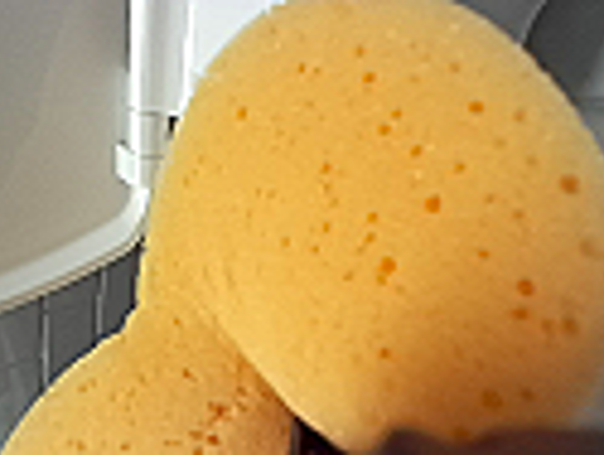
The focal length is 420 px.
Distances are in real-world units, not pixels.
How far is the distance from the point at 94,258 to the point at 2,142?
0.073m

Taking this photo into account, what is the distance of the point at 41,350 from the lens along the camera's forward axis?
590 millimetres

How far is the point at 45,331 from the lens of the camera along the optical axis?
22.85 inches

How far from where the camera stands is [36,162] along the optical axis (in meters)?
0.203

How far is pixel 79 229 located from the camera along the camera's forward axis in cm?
22.7

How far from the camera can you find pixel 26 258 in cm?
21.5

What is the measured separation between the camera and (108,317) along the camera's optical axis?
0.651 meters

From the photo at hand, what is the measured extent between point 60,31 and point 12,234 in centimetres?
10.5

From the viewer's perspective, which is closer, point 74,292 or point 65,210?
point 65,210

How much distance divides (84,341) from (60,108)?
1.792ft

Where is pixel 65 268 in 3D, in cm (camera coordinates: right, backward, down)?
(-13.0, -22.1, 2.2)

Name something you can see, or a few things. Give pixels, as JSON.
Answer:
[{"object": "sponge", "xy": [393, 220]}]

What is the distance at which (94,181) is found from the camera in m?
0.221

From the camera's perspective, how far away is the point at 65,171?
0.212 m

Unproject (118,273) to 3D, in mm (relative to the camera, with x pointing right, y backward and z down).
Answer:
(-281, -624, 70)

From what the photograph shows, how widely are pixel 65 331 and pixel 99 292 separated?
0.246ft

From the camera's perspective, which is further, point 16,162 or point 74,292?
point 74,292
